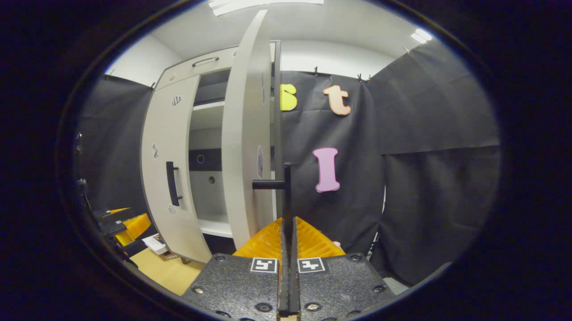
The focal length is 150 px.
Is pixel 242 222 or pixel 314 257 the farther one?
pixel 242 222

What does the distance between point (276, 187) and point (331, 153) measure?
568mm

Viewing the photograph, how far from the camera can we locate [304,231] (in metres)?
0.109

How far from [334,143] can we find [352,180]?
24.0 cm

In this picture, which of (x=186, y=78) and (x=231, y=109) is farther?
(x=186, y=78)

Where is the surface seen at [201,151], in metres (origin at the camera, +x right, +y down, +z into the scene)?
(-0.230, -0.037, 0.336)

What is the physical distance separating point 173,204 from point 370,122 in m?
0.860

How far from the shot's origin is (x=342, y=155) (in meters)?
0.663

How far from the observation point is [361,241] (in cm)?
68.2

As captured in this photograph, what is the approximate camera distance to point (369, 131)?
66.1 centimetres

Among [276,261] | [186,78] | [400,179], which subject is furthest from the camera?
[400,179]

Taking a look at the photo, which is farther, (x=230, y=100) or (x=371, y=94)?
(x=371, y=94)

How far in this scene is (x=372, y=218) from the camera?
66.4 centimetres

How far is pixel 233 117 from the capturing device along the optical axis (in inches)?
3.81

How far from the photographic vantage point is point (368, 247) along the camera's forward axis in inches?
26.13

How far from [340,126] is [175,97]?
2.227 feet

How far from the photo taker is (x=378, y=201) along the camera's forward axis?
2.173ft

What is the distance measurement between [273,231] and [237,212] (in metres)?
0.035

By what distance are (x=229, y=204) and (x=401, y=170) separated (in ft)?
2.601

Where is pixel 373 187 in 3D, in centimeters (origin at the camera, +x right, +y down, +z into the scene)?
(46.6, 14.6, 65.9)

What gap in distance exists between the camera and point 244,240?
0.101m

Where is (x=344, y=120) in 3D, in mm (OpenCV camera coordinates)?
(297, -256, 660)

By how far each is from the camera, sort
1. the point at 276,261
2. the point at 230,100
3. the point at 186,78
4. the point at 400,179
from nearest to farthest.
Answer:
the point at 276,261, the point at 230,100, the point at 186,78, the point at 400,179
